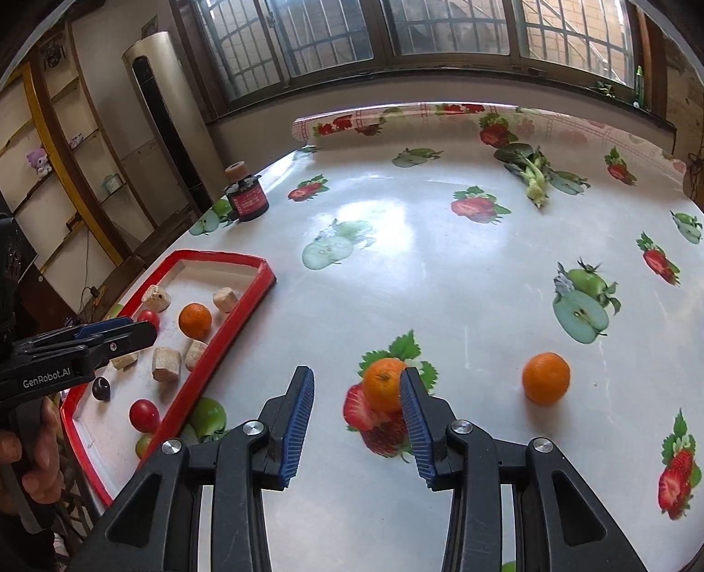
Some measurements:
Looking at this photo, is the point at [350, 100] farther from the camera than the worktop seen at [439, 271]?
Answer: Yes.
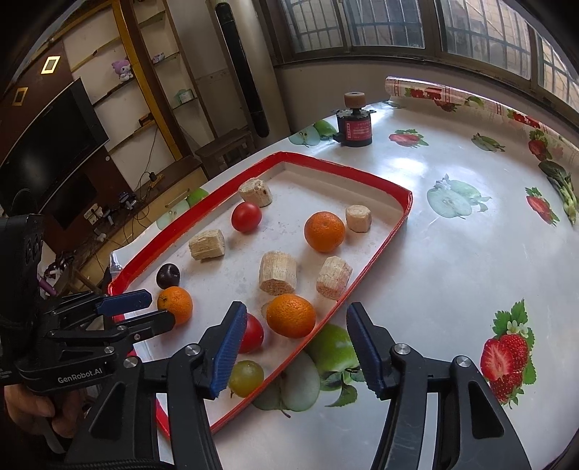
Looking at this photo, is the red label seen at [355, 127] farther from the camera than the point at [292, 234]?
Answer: Yes.
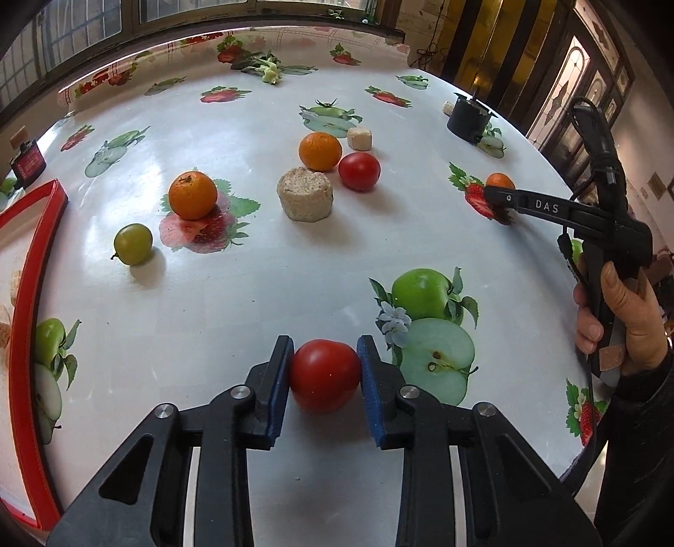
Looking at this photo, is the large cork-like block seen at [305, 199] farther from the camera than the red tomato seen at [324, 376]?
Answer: Yes.
